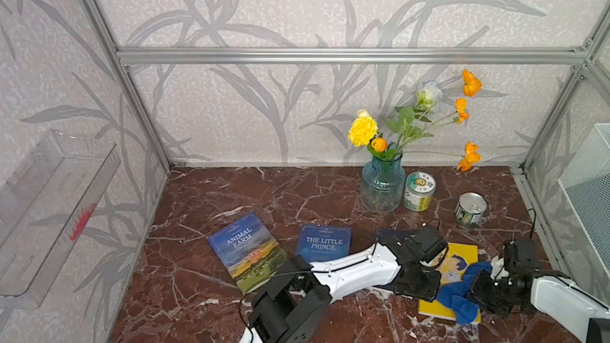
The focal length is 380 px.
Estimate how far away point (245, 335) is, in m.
0.604
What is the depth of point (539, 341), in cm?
87.4
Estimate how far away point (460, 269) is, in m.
0.980
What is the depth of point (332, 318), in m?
0.916
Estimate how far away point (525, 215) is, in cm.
111.8
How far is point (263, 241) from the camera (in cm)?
103.3
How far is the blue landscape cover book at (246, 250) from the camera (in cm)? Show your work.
Real size ≈ 15.4 cm
Opposite edges: (223, 268), (269, 231)
Size in the image = √((269 − 223)² + (268 − 231)²) = 59 px
Depth = focal length × real size / size in the image = 380 × 15.4 / 59 = 99.2 cm
